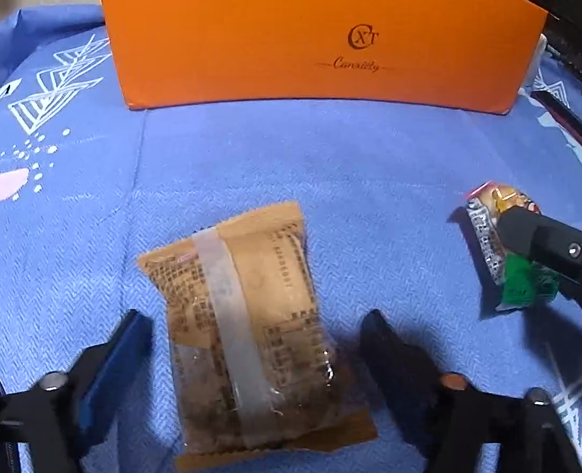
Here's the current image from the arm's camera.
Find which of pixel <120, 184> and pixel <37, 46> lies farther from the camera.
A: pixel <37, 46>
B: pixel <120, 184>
A
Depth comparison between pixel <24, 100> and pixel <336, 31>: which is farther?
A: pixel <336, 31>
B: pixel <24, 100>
B
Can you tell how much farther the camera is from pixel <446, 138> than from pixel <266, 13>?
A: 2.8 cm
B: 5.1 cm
B
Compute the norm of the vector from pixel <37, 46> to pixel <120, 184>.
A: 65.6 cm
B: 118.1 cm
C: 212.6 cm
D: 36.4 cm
D
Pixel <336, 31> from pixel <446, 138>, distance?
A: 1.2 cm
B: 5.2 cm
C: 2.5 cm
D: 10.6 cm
D
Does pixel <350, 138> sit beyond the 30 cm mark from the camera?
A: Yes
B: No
B
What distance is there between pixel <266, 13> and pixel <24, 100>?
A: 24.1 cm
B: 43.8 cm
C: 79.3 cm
A
